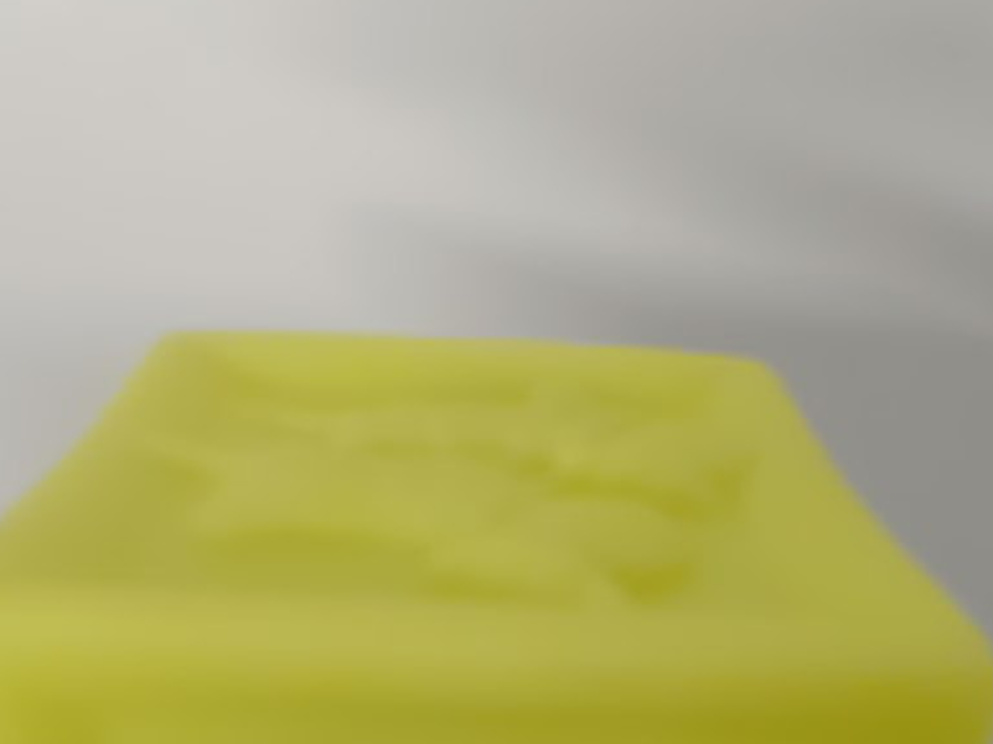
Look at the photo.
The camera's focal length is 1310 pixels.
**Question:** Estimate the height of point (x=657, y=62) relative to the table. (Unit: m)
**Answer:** ~0.000 meters

